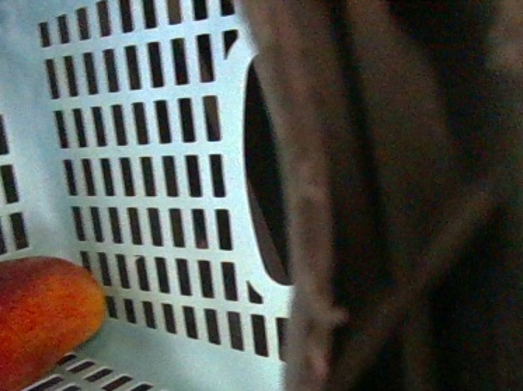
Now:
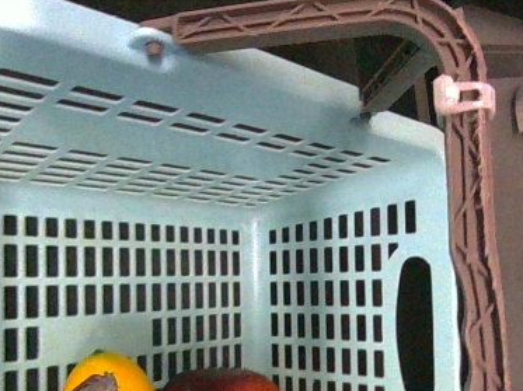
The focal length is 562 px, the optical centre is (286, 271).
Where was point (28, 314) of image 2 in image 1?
out of view
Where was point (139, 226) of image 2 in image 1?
out of view
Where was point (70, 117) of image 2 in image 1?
out of view
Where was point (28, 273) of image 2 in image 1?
out of view
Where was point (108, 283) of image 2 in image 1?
out of view
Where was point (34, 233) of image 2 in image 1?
out of view
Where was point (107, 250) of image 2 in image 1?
out of view
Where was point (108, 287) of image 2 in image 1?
out of view
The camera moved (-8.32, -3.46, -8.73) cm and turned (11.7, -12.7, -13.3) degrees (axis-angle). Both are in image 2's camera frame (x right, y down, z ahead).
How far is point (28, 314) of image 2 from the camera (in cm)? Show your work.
Same point in image 1: out of view, so can't triangulate
Estimated depth ≈ 37.6 cm
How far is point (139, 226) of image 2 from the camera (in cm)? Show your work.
Same point in image 1: out of view, so can't triangulate
Estimated depth ≈ 43.4 cm
